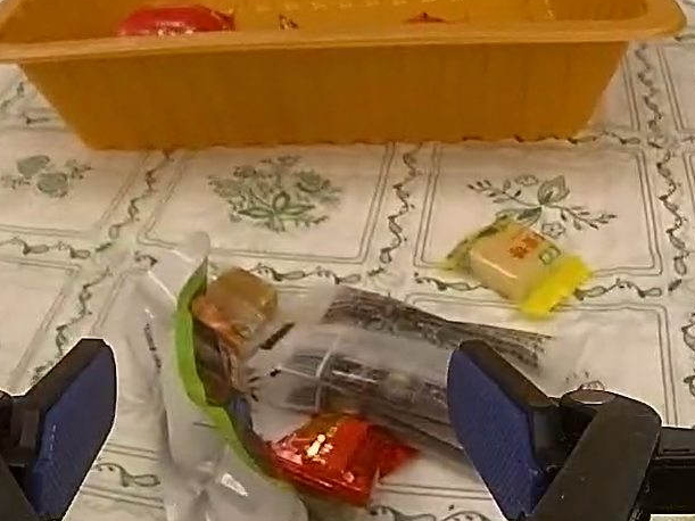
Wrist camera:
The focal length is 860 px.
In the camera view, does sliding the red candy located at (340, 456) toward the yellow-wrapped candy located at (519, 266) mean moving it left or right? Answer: Right
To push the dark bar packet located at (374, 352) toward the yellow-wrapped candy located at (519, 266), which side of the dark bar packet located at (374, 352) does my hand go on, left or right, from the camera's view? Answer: Left
